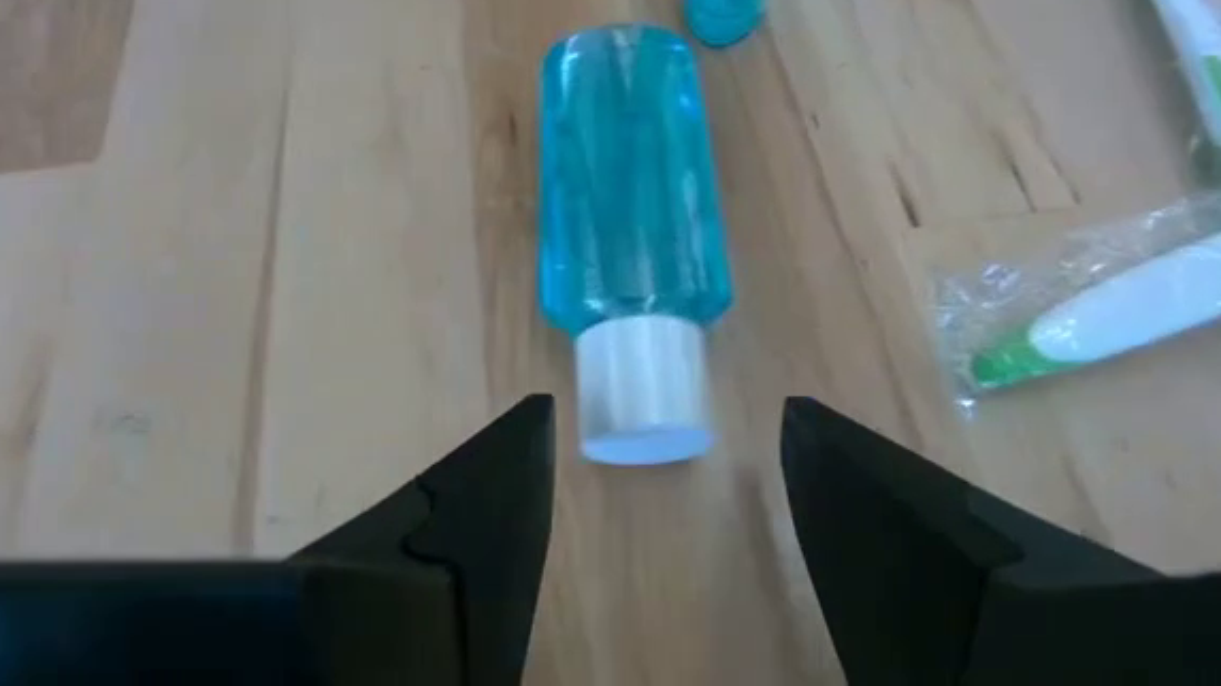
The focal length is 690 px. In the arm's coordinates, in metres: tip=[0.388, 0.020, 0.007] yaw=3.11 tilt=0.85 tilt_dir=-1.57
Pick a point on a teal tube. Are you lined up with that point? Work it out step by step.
Teal tube: pixel (633, 207)
Where the gripper would land if lowered straight down: (669, 424)
Offset right in the picture: about -0.005 m
Offset up in the picture: about 0.039 m
Picture right, in the arm's axes = (cos(yaw), sin(yaw)) = (cos(3.11), sin(3.11)) = (-1.000, 0.032)
Picture up, in the arm's axes = (-sin(yaw), cos(yaw)) = (-0.032, -1.000)
Move = offset right * picture right + offset up * picture up = -0.005 * (-1.000, 0.032) + 0.039 * (-0.032, -1.000) = (0.004, -0.039) m
New position = tip + move = (0.388, 0.020) + (0.004, -0.039) = (0.392, -0.019) m
Length of the move = sqrt(0.004^2 + (-0.039)^2) = 0.039 m
Lined up (within 0.02 m)? 0.039 >= 0.02, so no
